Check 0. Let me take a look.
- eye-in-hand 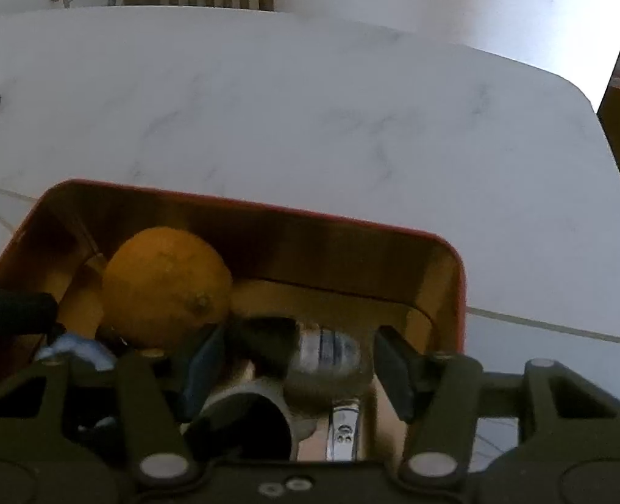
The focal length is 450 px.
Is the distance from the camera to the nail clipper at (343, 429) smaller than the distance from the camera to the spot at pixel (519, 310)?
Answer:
Yes.
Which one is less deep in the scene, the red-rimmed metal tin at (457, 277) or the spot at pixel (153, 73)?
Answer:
red-rimmed metal tin at (457, 277)
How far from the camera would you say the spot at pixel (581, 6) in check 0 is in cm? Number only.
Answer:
80.0
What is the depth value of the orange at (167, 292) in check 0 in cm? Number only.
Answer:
16.0
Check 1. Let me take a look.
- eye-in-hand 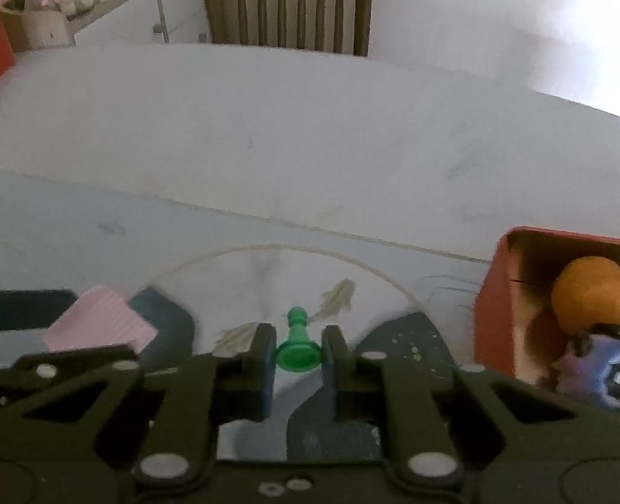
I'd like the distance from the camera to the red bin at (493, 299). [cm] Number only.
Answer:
25.3
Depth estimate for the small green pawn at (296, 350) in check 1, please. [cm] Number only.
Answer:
13.5
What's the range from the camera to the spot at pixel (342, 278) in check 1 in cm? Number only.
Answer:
31.6
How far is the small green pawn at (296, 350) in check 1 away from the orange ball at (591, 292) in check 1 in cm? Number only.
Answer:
19.5
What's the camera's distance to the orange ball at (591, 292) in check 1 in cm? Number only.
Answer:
23.0
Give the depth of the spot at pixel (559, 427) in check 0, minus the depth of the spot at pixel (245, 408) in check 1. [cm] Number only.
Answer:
-3.2
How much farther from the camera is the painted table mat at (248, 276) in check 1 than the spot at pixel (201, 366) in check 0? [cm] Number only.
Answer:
20.9
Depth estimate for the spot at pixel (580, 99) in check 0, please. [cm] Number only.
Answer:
33.2
